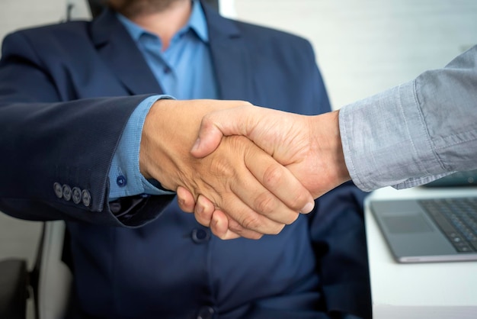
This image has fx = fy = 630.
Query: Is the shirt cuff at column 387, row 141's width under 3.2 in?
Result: no
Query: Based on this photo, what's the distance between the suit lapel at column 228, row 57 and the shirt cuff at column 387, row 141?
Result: I'd say 15.1 in.
